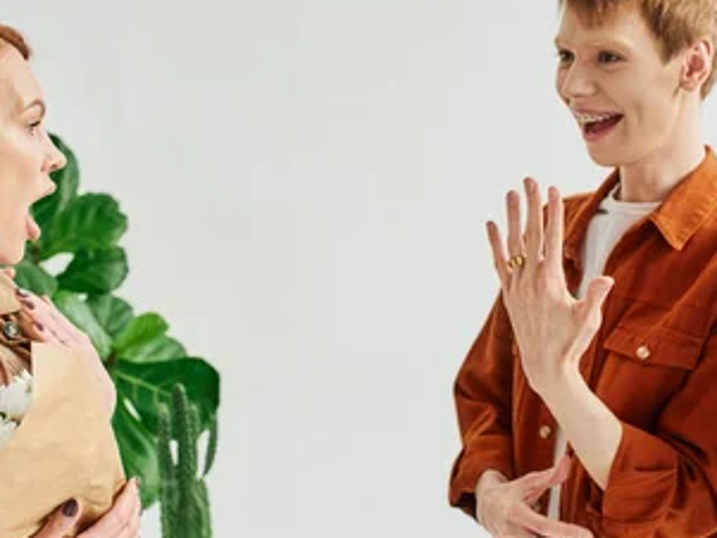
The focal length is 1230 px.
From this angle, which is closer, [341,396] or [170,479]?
[170,479]

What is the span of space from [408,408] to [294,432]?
1.12 feet

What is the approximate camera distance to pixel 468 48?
11.5ft

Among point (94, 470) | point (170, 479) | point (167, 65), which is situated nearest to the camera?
point (94, 470)

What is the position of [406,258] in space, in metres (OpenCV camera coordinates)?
(0.14, -0.03, 3.55)

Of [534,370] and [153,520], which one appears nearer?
[534,370]

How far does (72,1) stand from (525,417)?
2.14 m

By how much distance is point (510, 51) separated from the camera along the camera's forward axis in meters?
3.51

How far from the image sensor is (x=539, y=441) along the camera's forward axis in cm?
186

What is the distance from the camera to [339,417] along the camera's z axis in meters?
3.58

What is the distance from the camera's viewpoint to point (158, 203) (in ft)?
11.5

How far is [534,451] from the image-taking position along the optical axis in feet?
6.12

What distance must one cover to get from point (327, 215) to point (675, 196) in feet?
6.12

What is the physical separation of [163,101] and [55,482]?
7.26 feet

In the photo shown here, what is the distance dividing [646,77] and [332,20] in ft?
6.04

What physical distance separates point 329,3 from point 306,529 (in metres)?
1.53

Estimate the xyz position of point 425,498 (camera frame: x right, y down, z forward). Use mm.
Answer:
(195, 673, 3609)

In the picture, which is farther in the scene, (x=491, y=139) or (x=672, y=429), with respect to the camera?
(x=491, y=139)

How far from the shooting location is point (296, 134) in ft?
11.5

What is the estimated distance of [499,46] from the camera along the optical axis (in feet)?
11.5

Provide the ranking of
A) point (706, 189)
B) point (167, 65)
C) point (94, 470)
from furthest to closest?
1. point (167, 65)
2. point (706, 189)
3. point (94, 470)

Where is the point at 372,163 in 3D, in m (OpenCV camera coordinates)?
(0.04, -0.30, 3.52)

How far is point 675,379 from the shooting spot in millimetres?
1701
